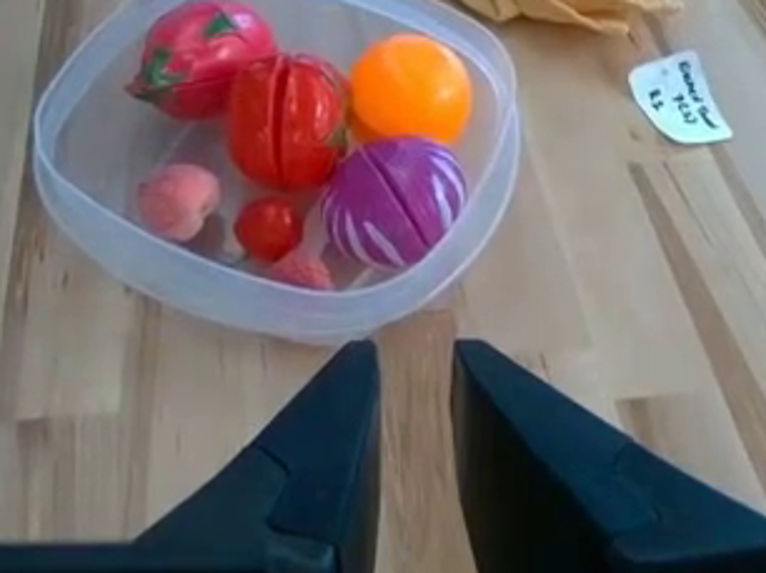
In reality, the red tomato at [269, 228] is 1.0 in wide.
